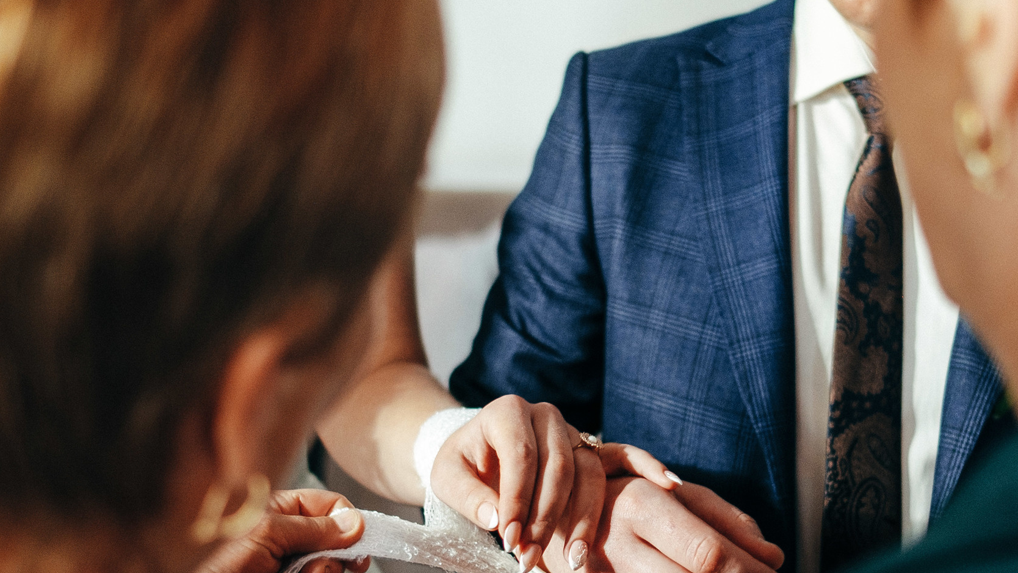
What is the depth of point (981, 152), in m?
0.427
